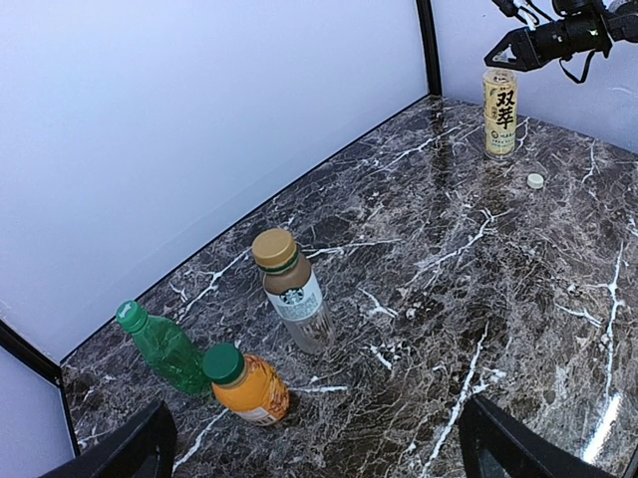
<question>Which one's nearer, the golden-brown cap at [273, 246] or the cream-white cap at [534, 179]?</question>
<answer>Going with the golden-brown cap.</answer>
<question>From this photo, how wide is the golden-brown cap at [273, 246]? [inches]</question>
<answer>1.5 inches, roughly.</answer>
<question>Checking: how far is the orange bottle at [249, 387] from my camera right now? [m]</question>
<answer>About 0.300 metres.</answer>
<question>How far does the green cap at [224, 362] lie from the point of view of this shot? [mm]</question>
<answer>291 millimetres or so.</answer>
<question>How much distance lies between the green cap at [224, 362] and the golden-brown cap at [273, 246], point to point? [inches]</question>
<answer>It's about 4.6 inches.</answer>
